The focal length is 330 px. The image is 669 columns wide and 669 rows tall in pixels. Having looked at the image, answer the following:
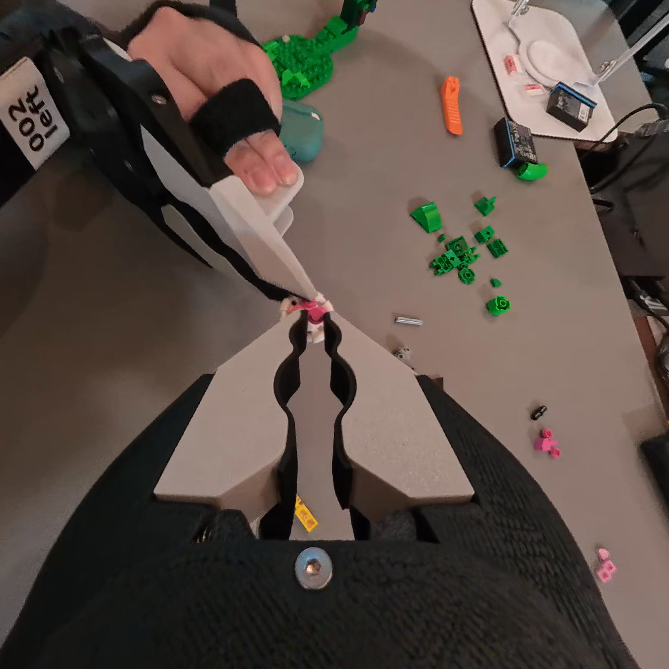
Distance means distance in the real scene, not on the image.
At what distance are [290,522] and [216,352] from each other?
0.412 feet

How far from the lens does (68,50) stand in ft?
0.44

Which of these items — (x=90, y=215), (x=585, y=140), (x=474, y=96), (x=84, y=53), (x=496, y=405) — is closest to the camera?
(x=84, y=53)

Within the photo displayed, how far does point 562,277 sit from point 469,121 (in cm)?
19.9

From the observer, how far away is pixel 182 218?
171mm

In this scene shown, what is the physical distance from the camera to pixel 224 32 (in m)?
0.16

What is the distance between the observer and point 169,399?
0.21 meters

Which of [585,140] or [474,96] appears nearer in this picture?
[474,96]

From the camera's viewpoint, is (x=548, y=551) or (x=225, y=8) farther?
(x=225, y=8)

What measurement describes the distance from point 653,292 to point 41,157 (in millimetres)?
560

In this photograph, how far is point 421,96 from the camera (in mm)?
369

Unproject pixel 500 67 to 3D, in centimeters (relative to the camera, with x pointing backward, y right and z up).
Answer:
(-41.7, 19.9, 32.2)

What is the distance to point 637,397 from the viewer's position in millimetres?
327

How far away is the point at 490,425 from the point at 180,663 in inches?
11.01

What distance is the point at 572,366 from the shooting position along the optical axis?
0.32 m

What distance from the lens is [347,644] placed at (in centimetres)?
4.2

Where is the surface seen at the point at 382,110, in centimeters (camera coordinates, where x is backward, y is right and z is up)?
(-34.7, 4.7, 23.0)
